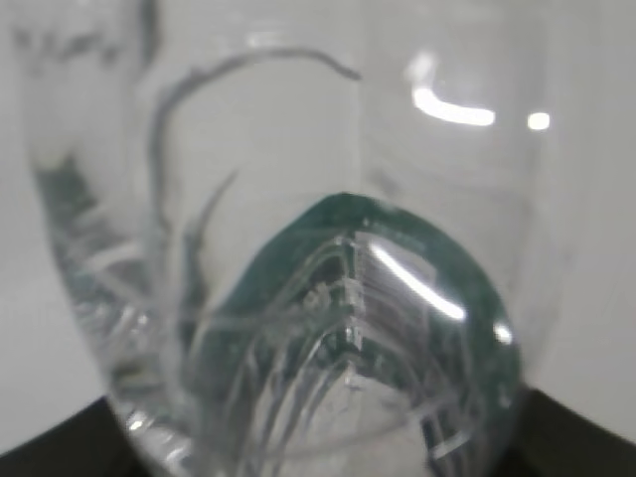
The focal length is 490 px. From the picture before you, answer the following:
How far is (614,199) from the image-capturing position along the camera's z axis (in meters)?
0.297

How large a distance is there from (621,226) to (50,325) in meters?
0.340

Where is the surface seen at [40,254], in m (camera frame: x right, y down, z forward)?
(-0.155, 0.019, 0.272)

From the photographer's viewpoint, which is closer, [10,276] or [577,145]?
[10,276]

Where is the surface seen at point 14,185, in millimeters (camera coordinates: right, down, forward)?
(-156, -18, 251)

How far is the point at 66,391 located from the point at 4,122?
6.47 inches

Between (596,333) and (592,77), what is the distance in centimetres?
16.6

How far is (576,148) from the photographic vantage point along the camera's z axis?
12.32 inches

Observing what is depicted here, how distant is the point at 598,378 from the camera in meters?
0.271

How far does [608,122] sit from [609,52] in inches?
2.04

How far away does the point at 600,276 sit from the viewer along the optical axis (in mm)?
287

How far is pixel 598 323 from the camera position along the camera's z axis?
0.281 m

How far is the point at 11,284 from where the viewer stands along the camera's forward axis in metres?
0.256

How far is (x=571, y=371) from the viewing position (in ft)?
0.903

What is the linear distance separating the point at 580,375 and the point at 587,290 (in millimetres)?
48

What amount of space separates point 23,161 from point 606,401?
335mm

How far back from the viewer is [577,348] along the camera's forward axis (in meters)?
0.279

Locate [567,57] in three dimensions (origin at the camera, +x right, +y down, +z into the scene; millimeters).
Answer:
(168, -111, 333)

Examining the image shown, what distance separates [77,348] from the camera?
0.308 metres
